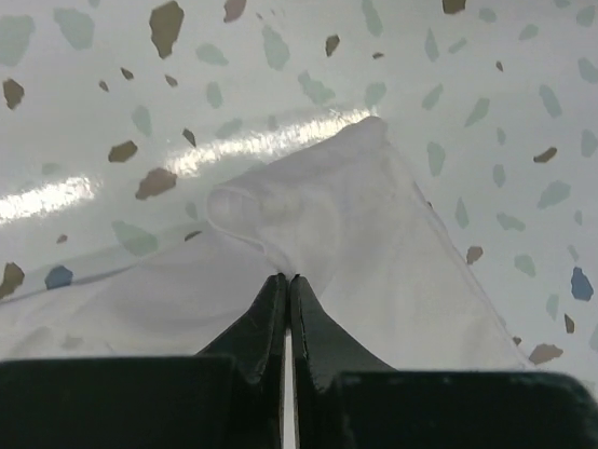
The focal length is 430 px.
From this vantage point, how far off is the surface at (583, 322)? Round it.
Depth: 0.24 metres.
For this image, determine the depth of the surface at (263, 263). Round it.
About 0.21 metres.
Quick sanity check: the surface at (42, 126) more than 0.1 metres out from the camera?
Yep
